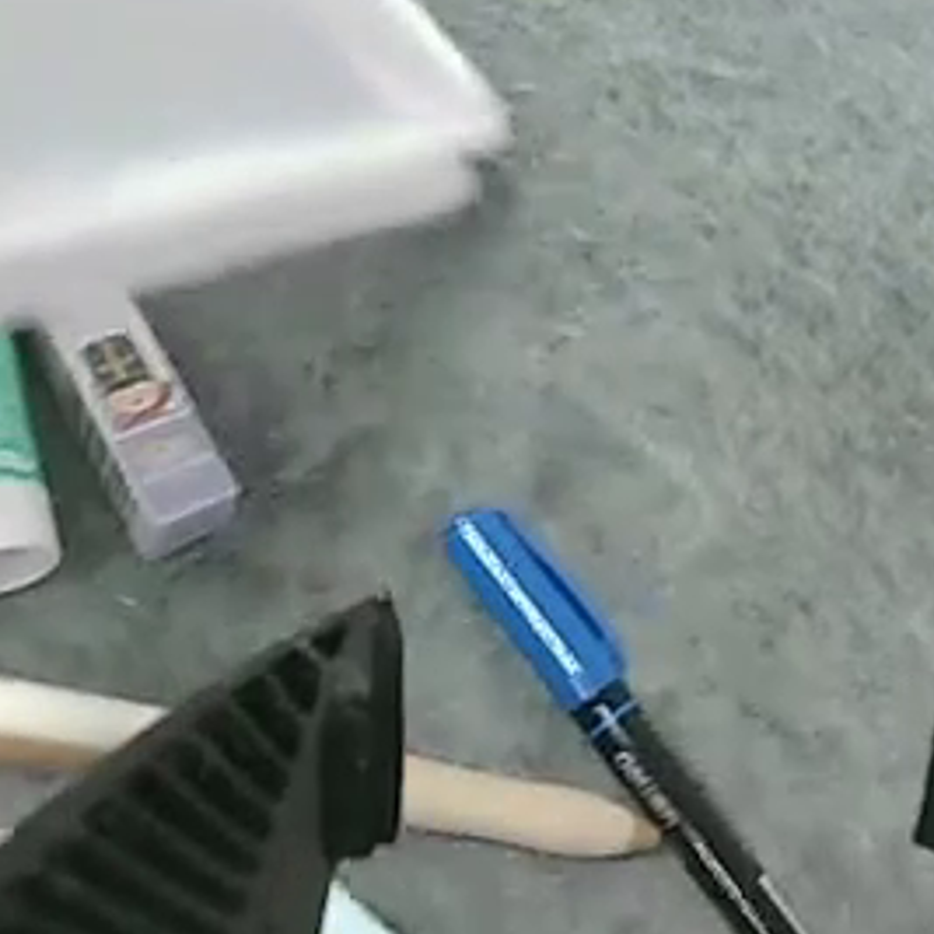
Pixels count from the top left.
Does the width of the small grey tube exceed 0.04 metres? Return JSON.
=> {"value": false}
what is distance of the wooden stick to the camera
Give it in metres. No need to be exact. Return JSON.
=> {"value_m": 0.26}
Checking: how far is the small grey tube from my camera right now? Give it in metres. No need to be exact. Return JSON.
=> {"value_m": 0.27}
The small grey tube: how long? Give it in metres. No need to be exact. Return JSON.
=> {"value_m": 0.04}
